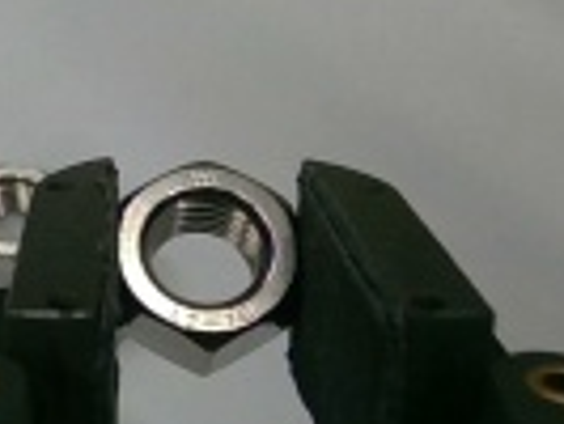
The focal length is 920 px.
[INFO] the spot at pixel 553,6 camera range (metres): 0.229
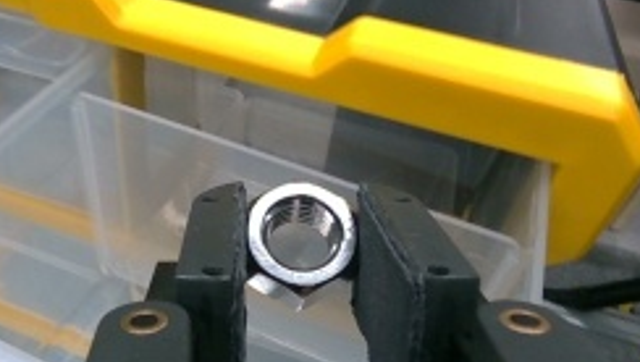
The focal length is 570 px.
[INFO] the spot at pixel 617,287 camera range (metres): 1.201
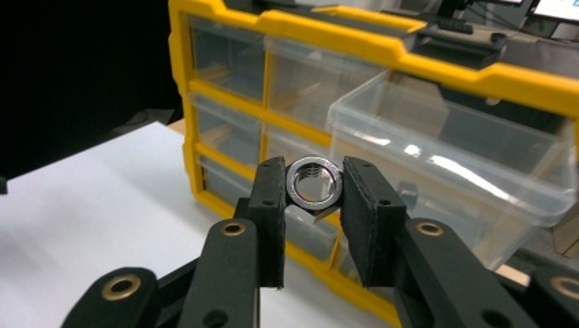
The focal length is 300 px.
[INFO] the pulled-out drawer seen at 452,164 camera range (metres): 0.141
